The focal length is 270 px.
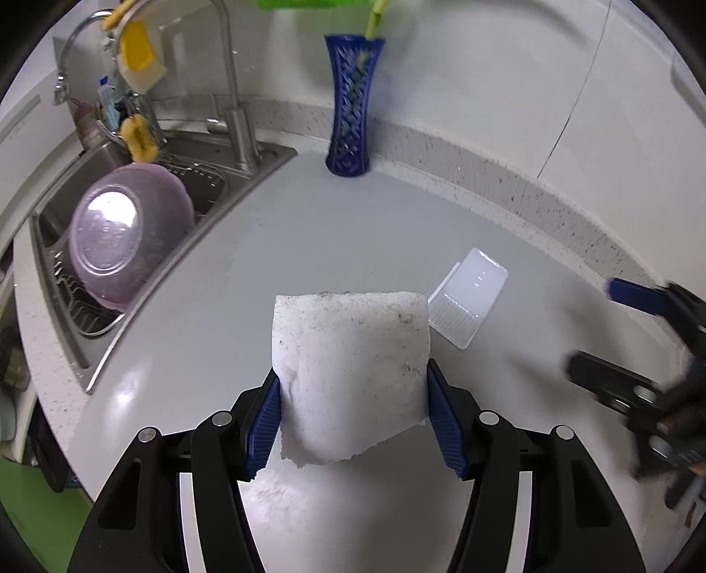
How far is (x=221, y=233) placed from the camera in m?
0.257

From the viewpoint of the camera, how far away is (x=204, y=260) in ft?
0.783

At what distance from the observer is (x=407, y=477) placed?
0.162 metres

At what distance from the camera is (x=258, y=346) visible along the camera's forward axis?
203mm

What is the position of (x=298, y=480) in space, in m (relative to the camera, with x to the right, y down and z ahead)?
(-0.040, 0.127, 0.156)

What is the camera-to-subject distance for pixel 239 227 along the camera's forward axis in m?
0.262

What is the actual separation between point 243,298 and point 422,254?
173 millimetres

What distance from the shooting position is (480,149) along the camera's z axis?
0.876 feet

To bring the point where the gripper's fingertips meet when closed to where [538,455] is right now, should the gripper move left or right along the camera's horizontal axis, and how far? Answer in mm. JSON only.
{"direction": "right", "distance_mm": 55}

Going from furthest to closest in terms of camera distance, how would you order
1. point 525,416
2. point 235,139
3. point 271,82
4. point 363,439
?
point 271,82, point 235,139, point 525,416, point 363,439

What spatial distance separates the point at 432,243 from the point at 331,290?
11.6cm

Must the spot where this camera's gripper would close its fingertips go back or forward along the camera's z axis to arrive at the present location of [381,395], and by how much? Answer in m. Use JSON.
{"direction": "back", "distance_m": 0.031}

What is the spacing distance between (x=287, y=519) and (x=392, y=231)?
0.897ft

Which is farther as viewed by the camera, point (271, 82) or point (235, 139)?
point (271, 82)

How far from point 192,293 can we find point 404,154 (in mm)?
300

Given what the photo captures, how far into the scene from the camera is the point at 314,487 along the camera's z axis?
15.5 centimetres

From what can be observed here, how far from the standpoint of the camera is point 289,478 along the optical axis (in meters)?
0.156

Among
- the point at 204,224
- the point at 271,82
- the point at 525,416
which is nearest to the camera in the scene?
the point at 525,416

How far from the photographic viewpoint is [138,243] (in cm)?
22.2

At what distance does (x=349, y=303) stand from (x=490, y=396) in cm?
16.1

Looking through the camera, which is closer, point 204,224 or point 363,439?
point 363,439

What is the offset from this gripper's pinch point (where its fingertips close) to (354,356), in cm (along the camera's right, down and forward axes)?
(0.0, -1.3, -2.8)

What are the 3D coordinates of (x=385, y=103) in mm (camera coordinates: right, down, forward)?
(37, -246, 276)

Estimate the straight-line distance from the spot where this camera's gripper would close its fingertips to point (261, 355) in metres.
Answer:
0.101

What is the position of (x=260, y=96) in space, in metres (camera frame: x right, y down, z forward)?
(-0.155, -0.330, 0.330)

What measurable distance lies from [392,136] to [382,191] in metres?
0.086

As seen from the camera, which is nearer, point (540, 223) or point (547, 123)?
point (547, 123)
